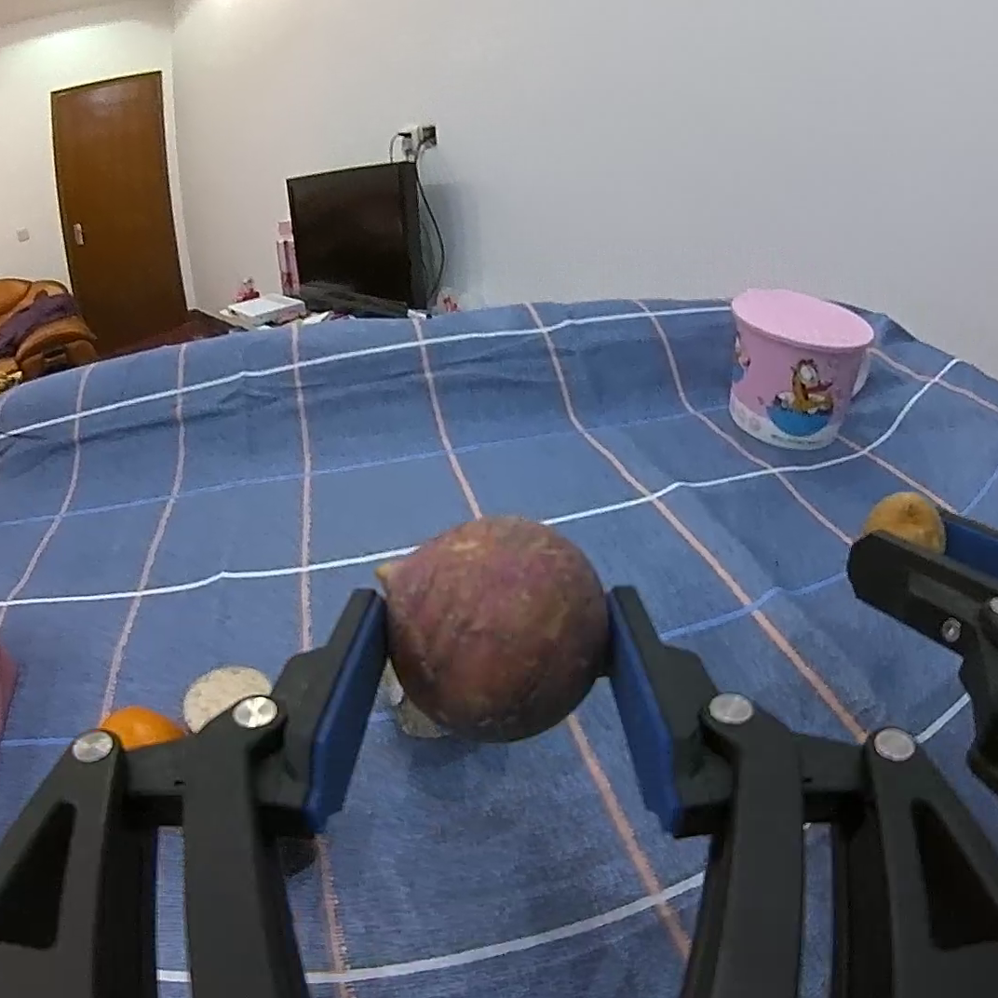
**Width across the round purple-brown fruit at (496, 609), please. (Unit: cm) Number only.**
4.3

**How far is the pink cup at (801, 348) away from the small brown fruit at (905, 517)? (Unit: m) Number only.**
0.220

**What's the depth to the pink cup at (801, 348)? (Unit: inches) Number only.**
12.0

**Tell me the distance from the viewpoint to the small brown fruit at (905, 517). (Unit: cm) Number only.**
11.8

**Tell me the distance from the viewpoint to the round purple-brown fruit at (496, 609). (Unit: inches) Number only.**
3.9

